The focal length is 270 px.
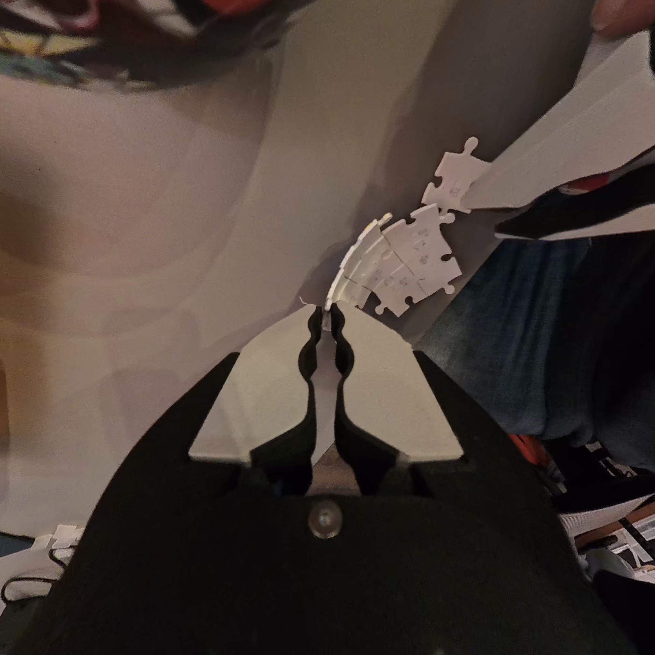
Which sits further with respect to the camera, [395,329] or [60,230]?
[395,329]

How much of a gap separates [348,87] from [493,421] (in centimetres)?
13.5

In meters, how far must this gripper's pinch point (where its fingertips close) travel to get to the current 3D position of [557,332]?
0.226

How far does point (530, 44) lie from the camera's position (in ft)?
0.379

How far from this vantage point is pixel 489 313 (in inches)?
10.43

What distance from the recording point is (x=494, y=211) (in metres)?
0.155

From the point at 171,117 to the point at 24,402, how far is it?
0.655 feet

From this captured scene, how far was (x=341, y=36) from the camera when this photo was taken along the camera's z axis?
4.11 inches

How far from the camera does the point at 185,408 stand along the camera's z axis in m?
0.074

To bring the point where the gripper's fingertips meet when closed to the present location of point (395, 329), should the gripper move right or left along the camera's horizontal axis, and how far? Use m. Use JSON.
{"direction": "right", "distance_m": 0.049}

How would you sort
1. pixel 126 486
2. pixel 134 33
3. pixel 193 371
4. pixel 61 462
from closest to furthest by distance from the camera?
pixel 134 33 < pixel 126 486 < pixel 193 371 < pixel 61 462

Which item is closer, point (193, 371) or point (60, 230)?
point (60, 230)

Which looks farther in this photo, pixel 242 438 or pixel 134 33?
pixel 242 438

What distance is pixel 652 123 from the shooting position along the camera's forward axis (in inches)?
2.67

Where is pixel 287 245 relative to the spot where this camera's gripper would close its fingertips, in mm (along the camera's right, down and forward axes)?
(-22, -34, 6)

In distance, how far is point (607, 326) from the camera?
0.689 feet

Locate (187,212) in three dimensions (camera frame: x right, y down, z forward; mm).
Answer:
(-66, -55, 131)

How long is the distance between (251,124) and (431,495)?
0.144 meters

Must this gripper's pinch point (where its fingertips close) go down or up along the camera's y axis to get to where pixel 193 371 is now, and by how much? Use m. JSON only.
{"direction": "down", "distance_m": 0.041}

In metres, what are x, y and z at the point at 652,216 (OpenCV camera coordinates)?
(0.111, -0.038, 0.094)

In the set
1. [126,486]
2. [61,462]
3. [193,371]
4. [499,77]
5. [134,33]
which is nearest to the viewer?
[134,33]

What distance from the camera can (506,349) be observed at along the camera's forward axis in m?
0.265

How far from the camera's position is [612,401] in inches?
8.84

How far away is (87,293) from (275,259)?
100 millimetres

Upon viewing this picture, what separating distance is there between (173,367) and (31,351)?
73mm

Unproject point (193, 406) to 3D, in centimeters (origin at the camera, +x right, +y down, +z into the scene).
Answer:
(-3.6, 2.1, 7.5)

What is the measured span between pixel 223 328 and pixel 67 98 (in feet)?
0.377
